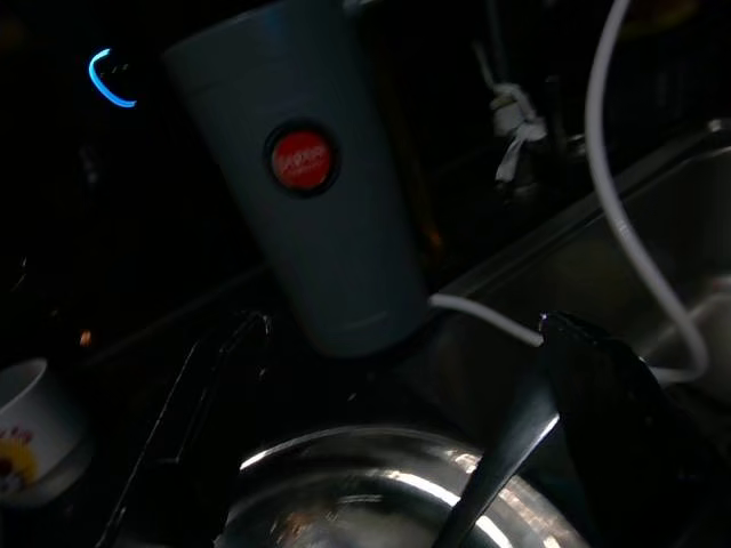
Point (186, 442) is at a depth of 6.7 cm.
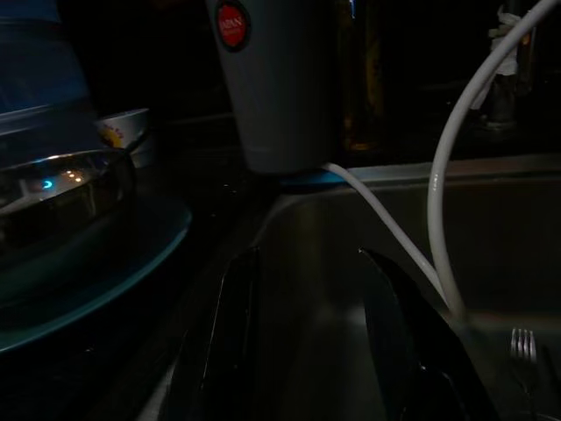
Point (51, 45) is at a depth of 50.9 cm.
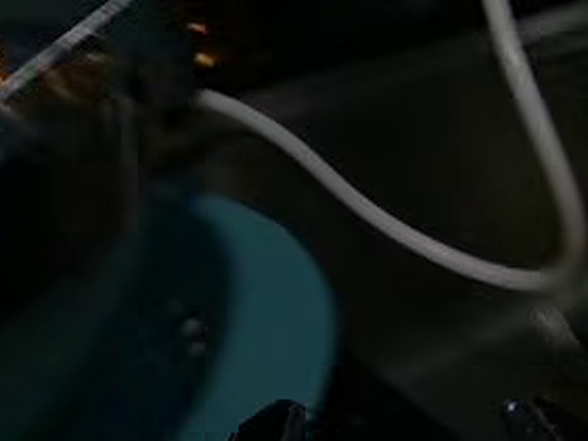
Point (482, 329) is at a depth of 59.4 cm.
